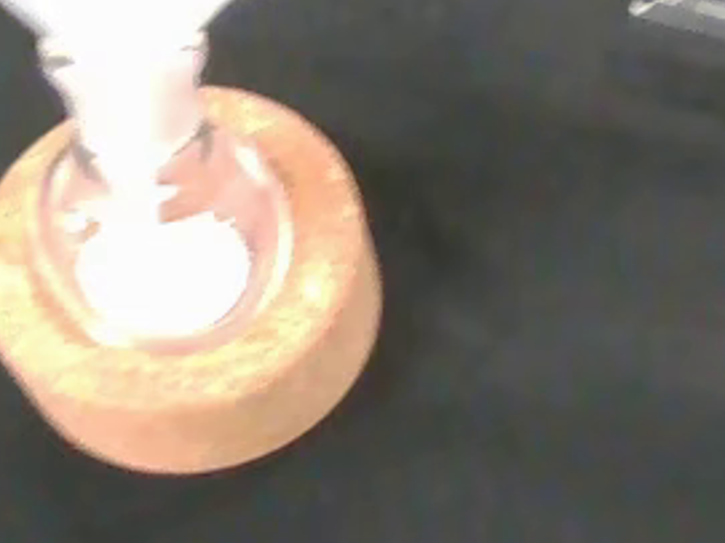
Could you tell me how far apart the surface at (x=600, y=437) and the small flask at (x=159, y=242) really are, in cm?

9.9

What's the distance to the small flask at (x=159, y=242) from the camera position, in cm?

31.9

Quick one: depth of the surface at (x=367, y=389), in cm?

35.0

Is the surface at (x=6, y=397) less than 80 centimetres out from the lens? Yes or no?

yes

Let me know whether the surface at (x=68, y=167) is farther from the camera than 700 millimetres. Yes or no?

no

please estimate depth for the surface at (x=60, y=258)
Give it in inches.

13.0

